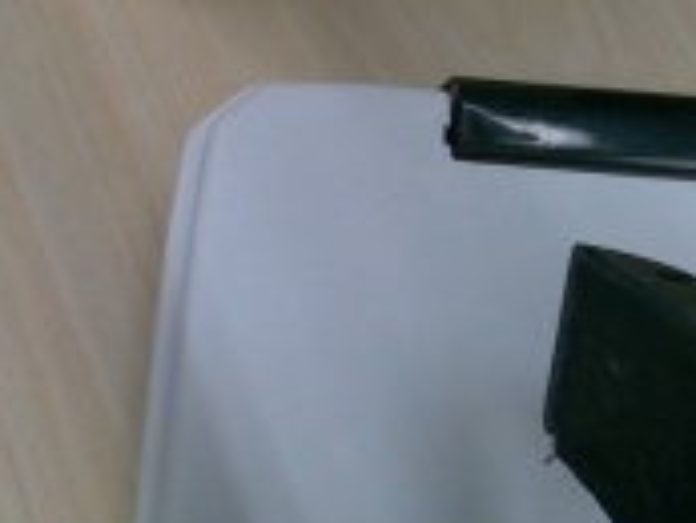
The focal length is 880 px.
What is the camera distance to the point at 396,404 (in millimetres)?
173

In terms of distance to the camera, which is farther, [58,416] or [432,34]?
[432,34]

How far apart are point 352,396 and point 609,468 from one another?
0.258 feet

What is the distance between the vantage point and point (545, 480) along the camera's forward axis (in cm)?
17.4

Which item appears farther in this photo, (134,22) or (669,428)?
(134,22)

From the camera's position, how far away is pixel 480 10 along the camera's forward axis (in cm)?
23.7

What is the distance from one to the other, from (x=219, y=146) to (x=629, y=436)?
110mm

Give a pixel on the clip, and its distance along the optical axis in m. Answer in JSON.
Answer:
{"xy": [609, 126], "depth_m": 0.197}

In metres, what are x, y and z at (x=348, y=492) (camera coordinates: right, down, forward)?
(-0.001, 0.042, 0.166)

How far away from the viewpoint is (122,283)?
0.197 meters

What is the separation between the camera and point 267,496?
163mm

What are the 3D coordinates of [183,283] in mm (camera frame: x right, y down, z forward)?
(-34, 5, 178)

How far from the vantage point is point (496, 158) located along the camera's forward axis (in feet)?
0.627

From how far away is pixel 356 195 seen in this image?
0.602ft

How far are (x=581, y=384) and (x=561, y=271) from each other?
8.7 cm

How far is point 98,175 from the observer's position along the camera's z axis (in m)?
0.204

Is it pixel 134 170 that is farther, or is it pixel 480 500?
pixel 134 170

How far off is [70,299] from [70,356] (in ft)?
0.043
